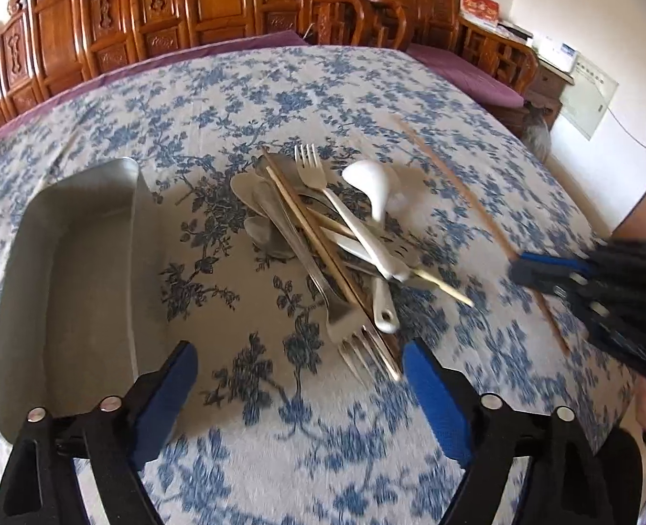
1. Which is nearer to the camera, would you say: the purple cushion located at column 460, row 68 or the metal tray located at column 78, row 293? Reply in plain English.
Between the purple cushion located at column 460, row 68 and the metal tray located at column 78, row 293, the one that comes first in depth is the metal tray.
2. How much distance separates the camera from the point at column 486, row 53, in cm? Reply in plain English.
The range from the camera to the point at column 486, row 53 is 93.6 centimeters.
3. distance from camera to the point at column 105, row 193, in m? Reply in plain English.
The point at column 105, row 193 has a depth from the camera of 0.197 meters.
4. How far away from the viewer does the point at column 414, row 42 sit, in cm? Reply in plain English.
Seen from the camera, the point at column 414, row 42 lies at a depth of 106.6 centimeters.
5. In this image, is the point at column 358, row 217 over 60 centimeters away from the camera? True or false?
false
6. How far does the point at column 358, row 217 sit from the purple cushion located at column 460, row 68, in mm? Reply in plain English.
The distance of the purple cushion located at column 460, row 68 from the point at column 358, row 217 is about 1051 millimeters.
